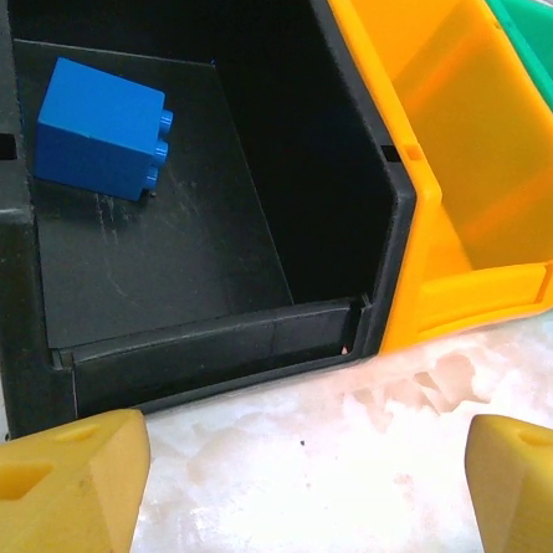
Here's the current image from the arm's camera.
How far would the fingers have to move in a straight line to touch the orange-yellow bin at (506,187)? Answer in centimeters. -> 20.6 centimeters
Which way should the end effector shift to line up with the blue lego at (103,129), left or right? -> left
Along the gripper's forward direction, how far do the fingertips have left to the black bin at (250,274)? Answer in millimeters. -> 113 millimeters
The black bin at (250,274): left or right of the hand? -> left
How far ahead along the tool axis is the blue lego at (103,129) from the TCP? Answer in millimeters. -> 100 millimeters
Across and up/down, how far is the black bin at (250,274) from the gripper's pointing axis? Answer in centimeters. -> left: 2.4 centimeters and down: 2.4 centimeters
